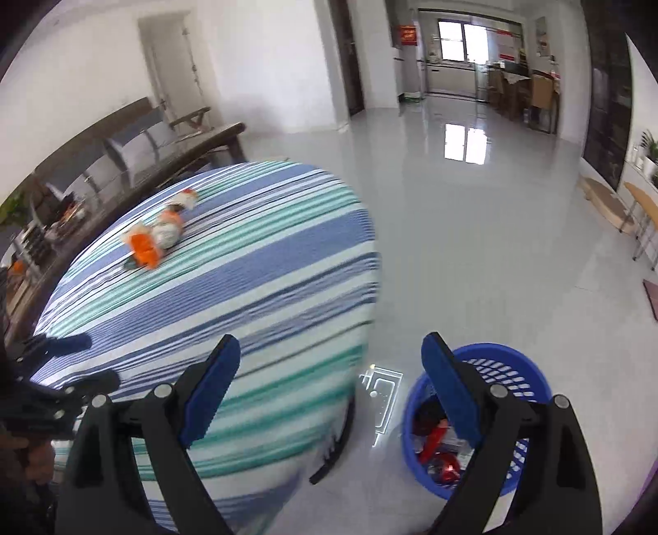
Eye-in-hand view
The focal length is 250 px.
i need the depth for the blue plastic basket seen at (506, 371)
32.2cm.
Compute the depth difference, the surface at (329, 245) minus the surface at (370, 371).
-36.6cm.
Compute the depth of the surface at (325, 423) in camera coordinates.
12.8cm.
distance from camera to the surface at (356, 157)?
160.6cm.
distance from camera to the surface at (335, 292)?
19.1cm.
